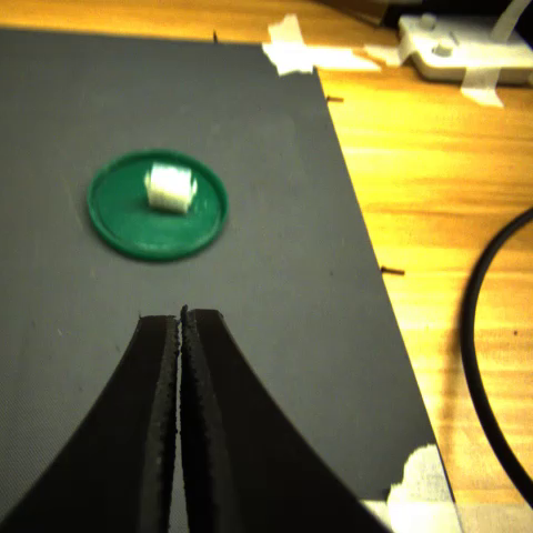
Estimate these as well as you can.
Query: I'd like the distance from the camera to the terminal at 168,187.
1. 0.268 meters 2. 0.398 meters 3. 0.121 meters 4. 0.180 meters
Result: 2
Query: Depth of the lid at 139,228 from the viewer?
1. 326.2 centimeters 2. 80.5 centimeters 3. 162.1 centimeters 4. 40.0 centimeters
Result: 4
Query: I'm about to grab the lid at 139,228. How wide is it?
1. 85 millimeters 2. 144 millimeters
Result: 1
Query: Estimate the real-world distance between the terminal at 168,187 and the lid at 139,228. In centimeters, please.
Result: 3.0 centimeters.
